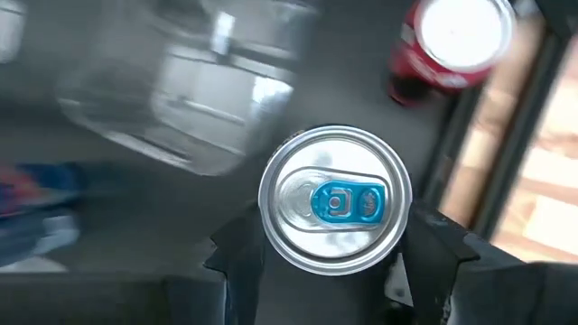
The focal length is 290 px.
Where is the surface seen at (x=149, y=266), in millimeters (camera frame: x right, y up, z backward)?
(-176, -127, -362)

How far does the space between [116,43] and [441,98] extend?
0.382 meters

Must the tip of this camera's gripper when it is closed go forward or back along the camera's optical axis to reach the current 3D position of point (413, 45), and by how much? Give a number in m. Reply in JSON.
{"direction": "forward", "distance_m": 0.087}

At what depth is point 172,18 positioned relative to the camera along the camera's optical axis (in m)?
0.345

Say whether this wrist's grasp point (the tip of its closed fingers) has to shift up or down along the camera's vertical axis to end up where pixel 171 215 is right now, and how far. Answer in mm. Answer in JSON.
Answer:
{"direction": "down", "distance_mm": 43}

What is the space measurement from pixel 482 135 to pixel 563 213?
0.103m

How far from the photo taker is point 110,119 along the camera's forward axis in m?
0.364

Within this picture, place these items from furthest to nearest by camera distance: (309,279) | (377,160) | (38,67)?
(38,67) > (309,279) > (377,160)

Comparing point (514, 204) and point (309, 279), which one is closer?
point (514, 204)

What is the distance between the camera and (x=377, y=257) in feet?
0.312

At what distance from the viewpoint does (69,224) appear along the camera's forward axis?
0.354 m

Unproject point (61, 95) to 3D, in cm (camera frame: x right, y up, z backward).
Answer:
(-29.6, 8.9, -37.4)

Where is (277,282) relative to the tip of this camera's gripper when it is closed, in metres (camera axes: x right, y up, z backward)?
(-0.027, -0.116, -0.226)

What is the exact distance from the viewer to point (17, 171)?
0.987 feet

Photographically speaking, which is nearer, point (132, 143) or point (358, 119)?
point (358, 119)

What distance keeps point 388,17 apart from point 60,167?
415mm

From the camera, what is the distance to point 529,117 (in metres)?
0.279

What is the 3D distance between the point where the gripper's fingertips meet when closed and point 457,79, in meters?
0.154

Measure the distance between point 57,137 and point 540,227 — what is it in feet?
1.838

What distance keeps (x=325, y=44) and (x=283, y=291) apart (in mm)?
278

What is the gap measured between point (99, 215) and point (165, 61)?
0.210m

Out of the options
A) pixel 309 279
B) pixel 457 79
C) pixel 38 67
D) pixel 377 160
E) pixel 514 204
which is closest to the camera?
pixel 377 160

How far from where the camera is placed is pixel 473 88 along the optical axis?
289 millimetres

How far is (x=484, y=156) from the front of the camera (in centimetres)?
29.0

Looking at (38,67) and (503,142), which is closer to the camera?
(503,142)

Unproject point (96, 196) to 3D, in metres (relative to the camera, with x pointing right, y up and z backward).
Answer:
(-0.249, -0.041, -0.371)

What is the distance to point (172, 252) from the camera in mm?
356
